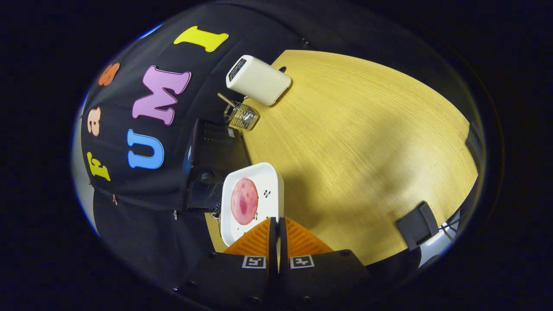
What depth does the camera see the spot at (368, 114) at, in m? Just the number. 0.216
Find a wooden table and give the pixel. (358, 142)
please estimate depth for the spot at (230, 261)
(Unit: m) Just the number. 0.060
